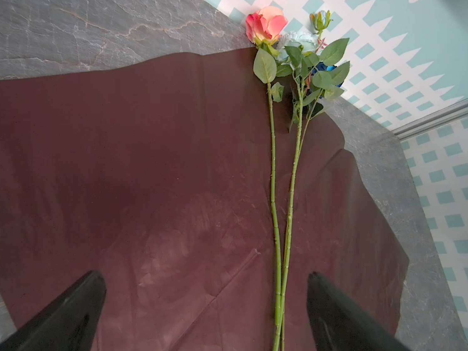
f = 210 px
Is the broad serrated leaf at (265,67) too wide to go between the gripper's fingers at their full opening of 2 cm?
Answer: Yep.
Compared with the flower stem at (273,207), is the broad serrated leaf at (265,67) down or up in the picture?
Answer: Up.
